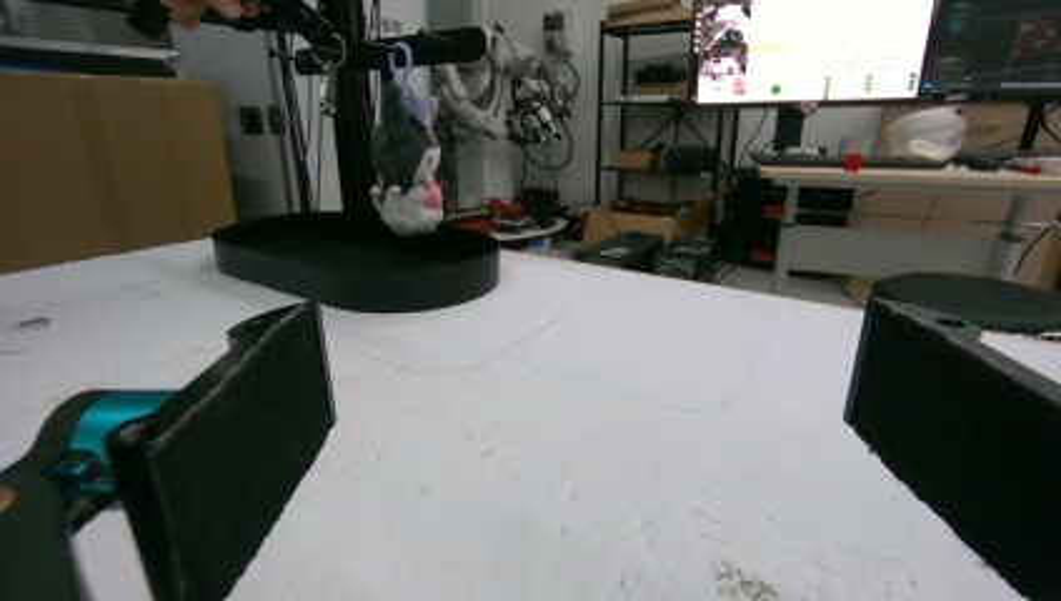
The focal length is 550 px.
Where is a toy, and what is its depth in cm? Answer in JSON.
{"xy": [406, 151], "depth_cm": 45.7}
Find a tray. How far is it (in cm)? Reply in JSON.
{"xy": [344, 276], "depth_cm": 38.2}
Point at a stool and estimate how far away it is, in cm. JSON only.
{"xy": [999, 306], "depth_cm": 92.6}
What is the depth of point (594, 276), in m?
0.466
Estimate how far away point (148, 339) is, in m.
0.342
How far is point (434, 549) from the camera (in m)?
0.178
